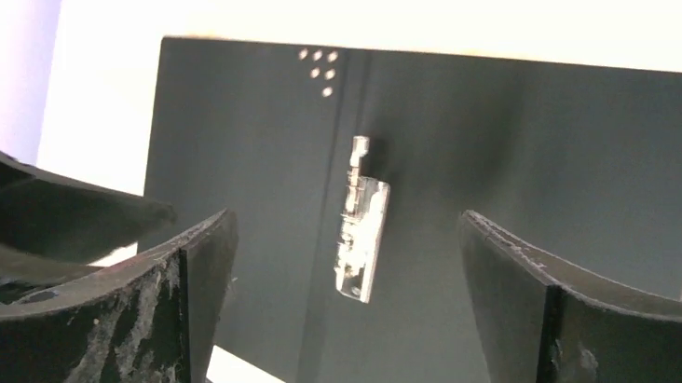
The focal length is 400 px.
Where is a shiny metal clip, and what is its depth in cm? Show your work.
Location: (369, 191)
Opposite edges: (342, 216), (383, 222)
Size in pixels = sqrt((383 - 342)^2 + (222 - 216)^2) = 41 px
Physical size: about 3.6 cm
Distance from the camera = focal length * physical size / size in pixels = 400 * 3.6 / 41 = 35.1 cm
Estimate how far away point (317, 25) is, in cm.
35.5
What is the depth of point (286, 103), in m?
0.370
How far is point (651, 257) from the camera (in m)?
0.248
